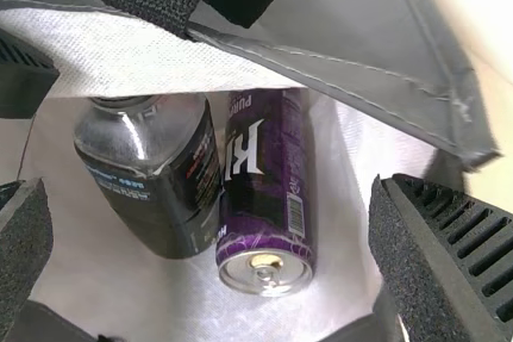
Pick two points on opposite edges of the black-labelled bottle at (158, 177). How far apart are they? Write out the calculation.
Real size ≈ 7.5 cm
Edge pixels: (95, 181), (220, 174)
Size in pixels = √((220 − 95)² + (181 − 174)²) = 125 px
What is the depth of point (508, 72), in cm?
36.5
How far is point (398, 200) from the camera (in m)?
0.100
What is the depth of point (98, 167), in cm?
25.2
